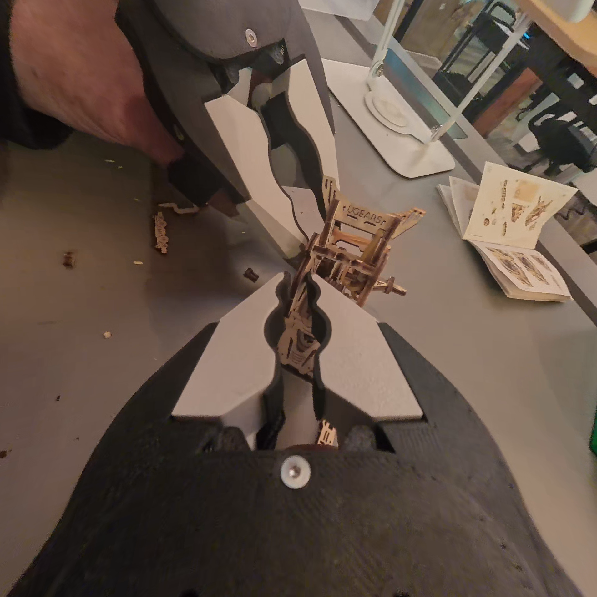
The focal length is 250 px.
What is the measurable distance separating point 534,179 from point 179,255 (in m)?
0.428

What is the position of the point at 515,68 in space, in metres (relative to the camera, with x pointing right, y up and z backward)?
(1.204, 1.278, -1.401)

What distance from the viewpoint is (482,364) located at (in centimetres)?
23.3

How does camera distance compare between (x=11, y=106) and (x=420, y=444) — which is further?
(x=11, y=106)

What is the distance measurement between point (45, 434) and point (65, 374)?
25mm

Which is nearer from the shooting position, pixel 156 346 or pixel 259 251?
pixel 156 346

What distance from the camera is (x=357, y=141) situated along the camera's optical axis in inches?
12.39

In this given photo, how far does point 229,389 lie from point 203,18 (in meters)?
0.134

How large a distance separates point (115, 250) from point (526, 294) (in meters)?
0.385

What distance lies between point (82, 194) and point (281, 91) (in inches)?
5.33

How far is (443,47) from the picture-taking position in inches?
123.88

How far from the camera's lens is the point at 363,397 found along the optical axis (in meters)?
0.068

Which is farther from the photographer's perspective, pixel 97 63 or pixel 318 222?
pixel 318 222

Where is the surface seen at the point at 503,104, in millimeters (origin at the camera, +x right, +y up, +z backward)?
(1581, 1493, -1945)

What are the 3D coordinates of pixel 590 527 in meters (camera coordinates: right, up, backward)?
(0.232, -0.182, -0.201)

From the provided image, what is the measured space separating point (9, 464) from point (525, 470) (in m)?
0.319

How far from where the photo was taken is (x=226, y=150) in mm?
112

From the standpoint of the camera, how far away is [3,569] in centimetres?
9.0

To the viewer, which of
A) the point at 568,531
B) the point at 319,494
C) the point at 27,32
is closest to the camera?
the point at 319,494

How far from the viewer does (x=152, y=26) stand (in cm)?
8.8

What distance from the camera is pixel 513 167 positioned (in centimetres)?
210.1

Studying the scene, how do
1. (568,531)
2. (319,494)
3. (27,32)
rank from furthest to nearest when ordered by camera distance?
(568,531) > (27,32) > (319,494)

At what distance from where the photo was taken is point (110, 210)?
159mm
